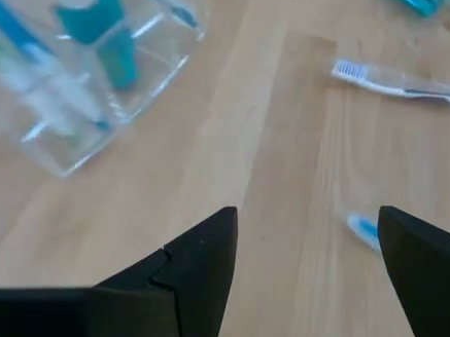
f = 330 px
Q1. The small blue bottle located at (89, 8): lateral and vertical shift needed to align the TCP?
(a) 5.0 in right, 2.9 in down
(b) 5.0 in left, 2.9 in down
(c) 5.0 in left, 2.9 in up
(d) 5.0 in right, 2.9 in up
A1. (c)

